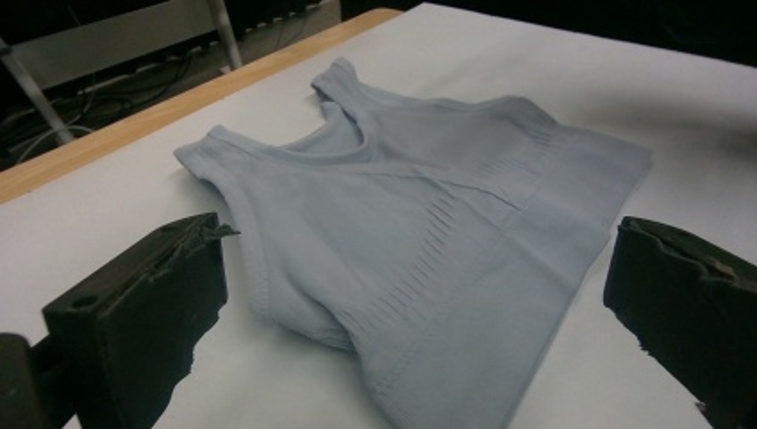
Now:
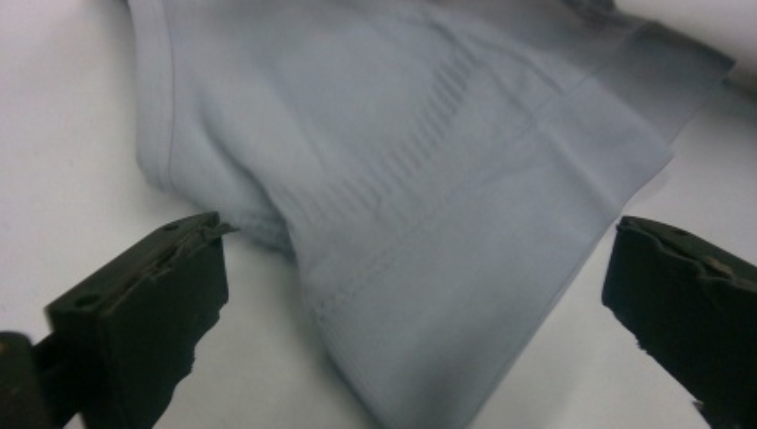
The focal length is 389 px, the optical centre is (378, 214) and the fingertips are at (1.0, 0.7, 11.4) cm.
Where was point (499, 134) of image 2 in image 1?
[479, 246]
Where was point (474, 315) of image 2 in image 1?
[483, 377]
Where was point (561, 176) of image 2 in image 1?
[528, 267]
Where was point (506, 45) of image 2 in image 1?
[472, 184]
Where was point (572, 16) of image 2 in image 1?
[525, 140]
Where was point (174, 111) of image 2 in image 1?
[268, 271]
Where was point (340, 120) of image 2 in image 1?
[370, 256]
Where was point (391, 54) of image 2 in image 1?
[397, 203]
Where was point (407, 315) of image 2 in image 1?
[438, 383]
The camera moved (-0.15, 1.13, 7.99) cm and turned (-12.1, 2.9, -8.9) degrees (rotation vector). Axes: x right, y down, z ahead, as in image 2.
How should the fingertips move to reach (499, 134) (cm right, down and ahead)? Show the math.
Same point in image 1: (479, 246)
Lens distortion: small
Corrected for the turn = (479, 246) rotated by (12.1, -2.9, 8.9) degrees = (459, 178)
Parallax in y = 178 - 134 = 44 px
Pixels from centre = 178 - 214 = -36 px
Depth = (focal length · move down - pixels from centre · move ahead) / parallax = (389 · 1.13 - (-36) · 7.99) / 44 = (439.57 - (-287.64)) / 44 = 727.21 / 44 = 16.5 cm
Right of the camera = (x - centre x) · depth / focal length = (499 - 378) · 16.5 / 389 = 5.1 cm
Down from the camera = (y - centre y) · depth / focal length = (134 - 214) · 16.5 / 389 = -3.4 cm
From the fingertips = (right, down, depth) - fingertips = (5.1, -3.4, 16.5) - (1.0, 0.7, 11.4) = (4.1, -4.1, 5.1) cm
If I closed now, would that point be between the fingertips? no
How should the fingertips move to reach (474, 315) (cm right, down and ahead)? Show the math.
Same point in image 1: (483, 377)
Lens distortion: small
Corrected for the turn = (483, 377) rotated by (12.1, -2.9, 8.9) degrees = (438, 298)
Parallax in x = 438 - 474 = -36 px
Pixels from centre = 438 - 378 = 60 px
Depth = (focal length · move right - pixels from centre · move ahead) / parallax = (389 · (-0.15) - 60 · 7.99) / (-36) = (-58.35 - 479.4) / (-36) = -537.75 / (-36) = 14.9 cm
Right of the camera = (x - centre x) · depth / focal length = (474 - 378) · 14.9 / 389 = 3.7 cm
Down from the camera = (y - centre y) · depth / focal length = (315 - 214) · 14.9 / 389 = 3.9 cm
From the fingertips = (right, down, depth) - fingertips = (3.7, 3.9, 14.9) - (1.0, 0.7, 11.4) = (2.7, 3.2, 3.5) cm
If I closed now, would that point be between the fingertips? no
